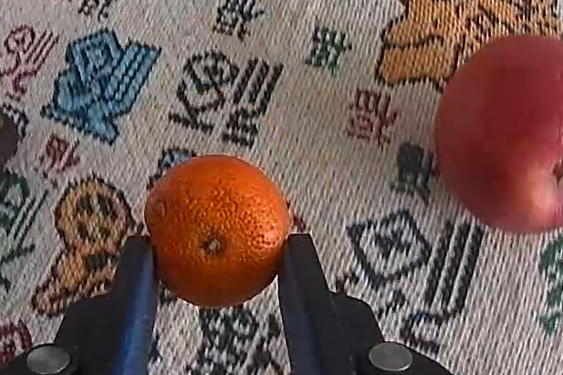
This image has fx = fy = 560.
<question>If you index the photo as a matrix with rows counted from the top, does the red apple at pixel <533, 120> sit in an earlier row than the small orange at pixel <218, 220>?
Options: yes | no</question>
<answer>yes</answer>
<question>Reading the image from right to left, which do you come to first, the small orange at pixel <218, 220> or the red apple?
Options: the small orange | the red apple</question>
<answer>the red apple</answer>
<question>Does nudging the red apple toward the right edge of the picture mean closing in on the small orange at pixel <218, 220> sideways?
Options: yes | no</question>
<answer>no</answer>
<question>If this photo were flipped upside down, would the small orange at pixel <218, 220> appear above the red apple?
Options: no | yes</question>
<answer>yes</answer>
